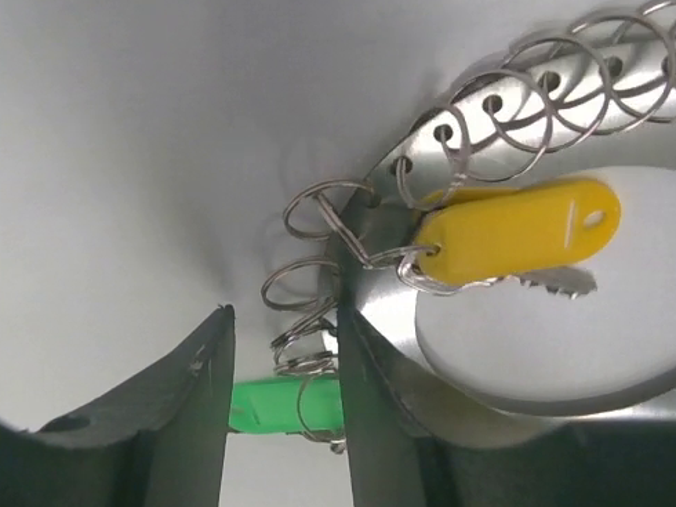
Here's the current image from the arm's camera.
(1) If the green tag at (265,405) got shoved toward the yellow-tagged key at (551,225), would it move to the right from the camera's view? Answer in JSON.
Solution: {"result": "yes"}
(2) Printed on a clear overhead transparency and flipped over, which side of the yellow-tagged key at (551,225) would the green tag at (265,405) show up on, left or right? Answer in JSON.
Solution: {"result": "right"}
